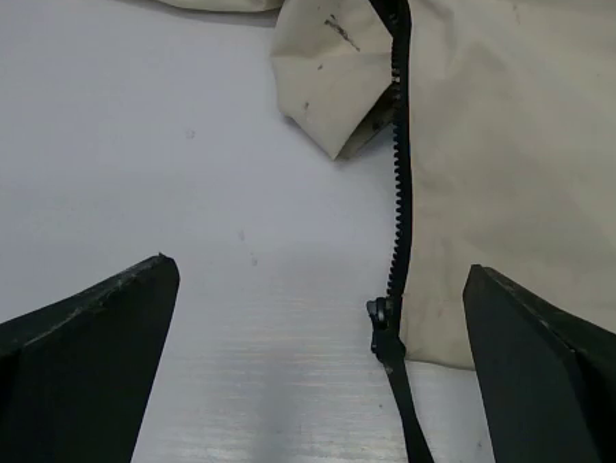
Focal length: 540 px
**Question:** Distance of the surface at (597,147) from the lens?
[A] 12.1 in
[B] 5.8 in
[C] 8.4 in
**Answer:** [C]

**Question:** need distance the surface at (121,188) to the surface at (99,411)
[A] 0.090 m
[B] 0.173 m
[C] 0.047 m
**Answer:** [B]

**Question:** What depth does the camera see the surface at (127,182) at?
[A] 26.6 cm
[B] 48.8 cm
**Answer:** [A]

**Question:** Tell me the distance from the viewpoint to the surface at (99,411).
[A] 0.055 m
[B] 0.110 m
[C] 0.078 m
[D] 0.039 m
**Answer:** [B]

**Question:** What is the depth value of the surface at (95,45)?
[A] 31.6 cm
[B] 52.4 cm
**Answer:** [A]

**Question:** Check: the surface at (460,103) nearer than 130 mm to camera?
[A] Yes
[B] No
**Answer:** [B]

